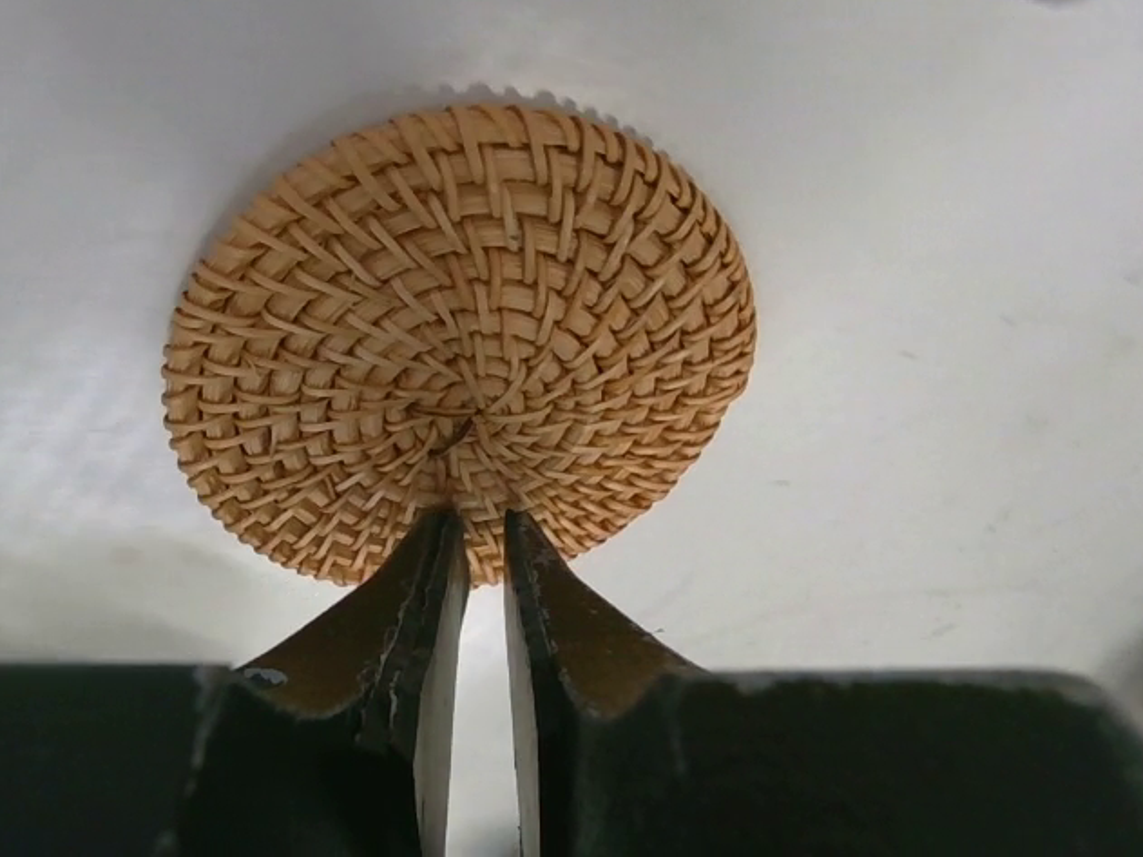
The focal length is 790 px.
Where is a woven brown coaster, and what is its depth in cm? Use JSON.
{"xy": [464, 336], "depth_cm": 12.2}
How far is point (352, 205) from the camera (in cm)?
10.7
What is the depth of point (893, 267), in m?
0.137
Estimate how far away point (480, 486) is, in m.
0.143
